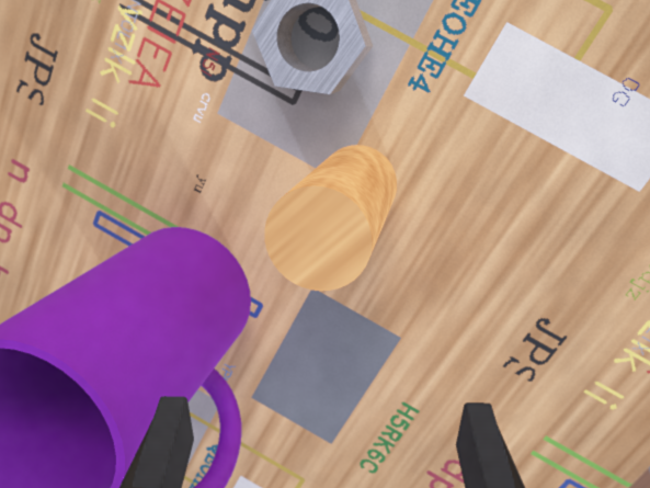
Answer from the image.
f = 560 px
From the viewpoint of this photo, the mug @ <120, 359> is 18.1 cm away.
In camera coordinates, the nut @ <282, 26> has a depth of 21.7 cm.
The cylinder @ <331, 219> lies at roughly 17.2 cm from the camera.
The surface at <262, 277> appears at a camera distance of 27.2 cm.
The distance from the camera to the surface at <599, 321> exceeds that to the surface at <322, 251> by 6.7 cm.
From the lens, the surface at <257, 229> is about 26.4 cm away.
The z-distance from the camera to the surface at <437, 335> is 26.1 cm.
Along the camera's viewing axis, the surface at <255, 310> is 27.8 cm out.
